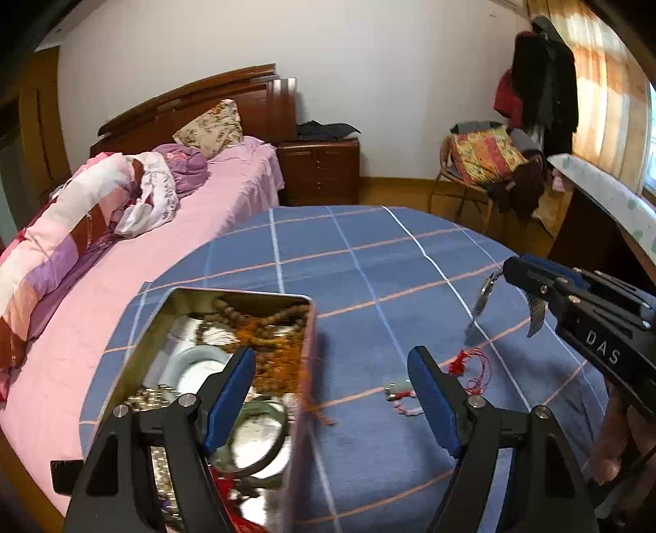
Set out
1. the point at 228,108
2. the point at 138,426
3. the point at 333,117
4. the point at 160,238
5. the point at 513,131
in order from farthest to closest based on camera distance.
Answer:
the point at 333,117 → the point at 228,108 → the point at 513,131 → the point at 160,238 → the point at 138,426

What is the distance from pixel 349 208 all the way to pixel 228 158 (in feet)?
4.032

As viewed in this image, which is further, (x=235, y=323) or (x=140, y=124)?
(x=140, y=124)

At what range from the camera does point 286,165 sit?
147.3 cm

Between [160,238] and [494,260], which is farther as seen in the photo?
[160,238]

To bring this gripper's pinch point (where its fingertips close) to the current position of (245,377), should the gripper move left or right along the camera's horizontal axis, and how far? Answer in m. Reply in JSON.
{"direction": "left", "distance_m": 0.035}

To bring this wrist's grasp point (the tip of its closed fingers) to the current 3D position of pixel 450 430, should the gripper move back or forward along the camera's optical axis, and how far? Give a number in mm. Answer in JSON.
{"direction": "back", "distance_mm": 67}

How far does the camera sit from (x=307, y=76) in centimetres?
135.9

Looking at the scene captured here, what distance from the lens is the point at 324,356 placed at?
0.213 metres

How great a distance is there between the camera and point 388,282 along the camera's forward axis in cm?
27.2

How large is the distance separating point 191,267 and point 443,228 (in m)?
0.359

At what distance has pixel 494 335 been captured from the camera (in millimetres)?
212

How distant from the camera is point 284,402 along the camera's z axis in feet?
0.557

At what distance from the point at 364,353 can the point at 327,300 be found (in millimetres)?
70

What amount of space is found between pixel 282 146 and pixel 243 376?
1.626 metres

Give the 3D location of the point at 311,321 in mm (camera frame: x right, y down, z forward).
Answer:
(-14, 28, 183)

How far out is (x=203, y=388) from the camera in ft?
0.253

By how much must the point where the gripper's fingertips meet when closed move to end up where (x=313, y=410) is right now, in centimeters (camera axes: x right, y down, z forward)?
(-1.3, 6.3, 4.6)

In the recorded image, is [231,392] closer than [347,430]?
Yes

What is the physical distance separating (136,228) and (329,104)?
5.129ft

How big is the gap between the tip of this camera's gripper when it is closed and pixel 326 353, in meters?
0.088

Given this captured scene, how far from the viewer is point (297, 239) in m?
0.329

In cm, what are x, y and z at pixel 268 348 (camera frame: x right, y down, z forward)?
(-5.1, 5.4, 20.0)

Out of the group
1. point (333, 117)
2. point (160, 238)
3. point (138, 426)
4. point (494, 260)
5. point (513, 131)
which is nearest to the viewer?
point (138, 426)

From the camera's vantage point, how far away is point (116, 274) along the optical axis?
0.526 meters

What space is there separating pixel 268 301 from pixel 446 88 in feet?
7.086

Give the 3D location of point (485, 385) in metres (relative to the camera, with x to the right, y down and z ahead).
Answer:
(0.134, 0.088, 0.177)
